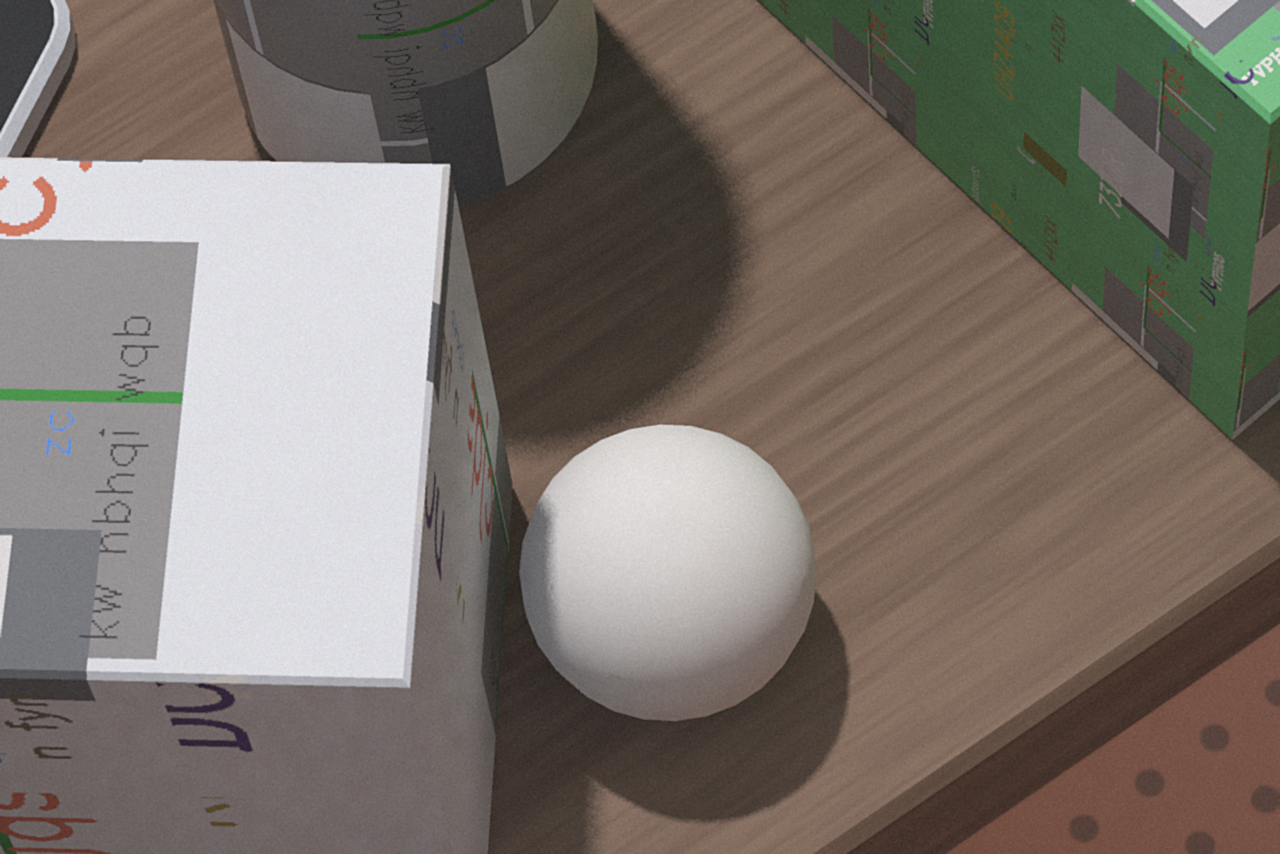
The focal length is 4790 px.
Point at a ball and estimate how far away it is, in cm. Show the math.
Pixel: (668, 572)
Edges: (645, 427), (691, 717)
Size in the image = sqrt((691 - 645)^2 + (717 - 427)^2) = 294 px
Physical size: about 3.9 cm
Depth = focal length * physical size / size in the image = 4790 * 3.9 / 294 = 63.5 cm
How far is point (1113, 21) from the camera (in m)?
0.61
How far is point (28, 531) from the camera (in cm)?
57.0
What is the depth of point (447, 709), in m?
0.60
